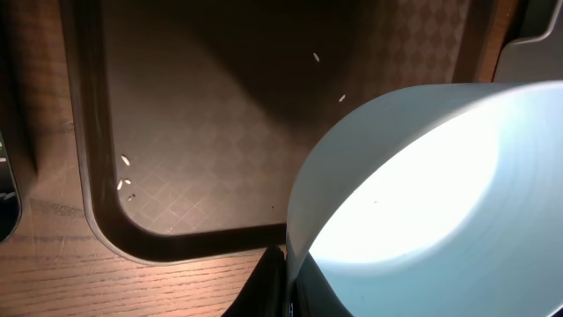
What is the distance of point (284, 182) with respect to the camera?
22.2 cm

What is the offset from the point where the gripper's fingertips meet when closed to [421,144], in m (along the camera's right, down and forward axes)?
(0.055, -0.039, 0.017)

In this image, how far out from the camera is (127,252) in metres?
0.179

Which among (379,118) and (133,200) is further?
(133,200)

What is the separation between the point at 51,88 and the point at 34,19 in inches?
1.29

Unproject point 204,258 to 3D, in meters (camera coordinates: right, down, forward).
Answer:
(-0.057, 0.071, 0.204)

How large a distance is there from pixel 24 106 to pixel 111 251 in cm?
10.1

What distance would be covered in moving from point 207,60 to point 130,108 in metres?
0.054

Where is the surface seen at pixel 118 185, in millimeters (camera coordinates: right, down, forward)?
(-103, 16, 177)

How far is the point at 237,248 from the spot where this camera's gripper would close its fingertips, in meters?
0.127

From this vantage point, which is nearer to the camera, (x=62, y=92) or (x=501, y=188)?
(x=501, y=188)

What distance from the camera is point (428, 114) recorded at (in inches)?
2.61

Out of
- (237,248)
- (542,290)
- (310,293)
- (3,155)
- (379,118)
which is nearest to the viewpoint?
(310,293)

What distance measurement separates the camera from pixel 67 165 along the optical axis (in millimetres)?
164

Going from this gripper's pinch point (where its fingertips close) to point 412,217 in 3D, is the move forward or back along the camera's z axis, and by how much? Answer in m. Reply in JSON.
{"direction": "forward", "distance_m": 0.037}

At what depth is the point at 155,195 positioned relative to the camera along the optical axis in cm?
18.7

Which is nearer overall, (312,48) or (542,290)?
(542,290)

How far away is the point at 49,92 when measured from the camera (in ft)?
0.491

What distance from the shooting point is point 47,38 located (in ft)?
0.468

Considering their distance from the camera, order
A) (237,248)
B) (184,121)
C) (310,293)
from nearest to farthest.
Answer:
(310,293)
(184,121)
(237,248)

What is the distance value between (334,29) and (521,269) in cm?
17.2

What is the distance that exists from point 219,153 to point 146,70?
67 mm

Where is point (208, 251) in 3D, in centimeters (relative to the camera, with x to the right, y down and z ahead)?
(-5.4, 6.6, 20.5)

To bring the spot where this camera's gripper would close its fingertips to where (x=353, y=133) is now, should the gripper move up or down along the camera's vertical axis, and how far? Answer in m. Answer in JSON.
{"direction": "up", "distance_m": 0.042}

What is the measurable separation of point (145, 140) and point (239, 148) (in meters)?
0.060

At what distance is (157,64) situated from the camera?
0.543ft

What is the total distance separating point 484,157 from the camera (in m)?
0.119
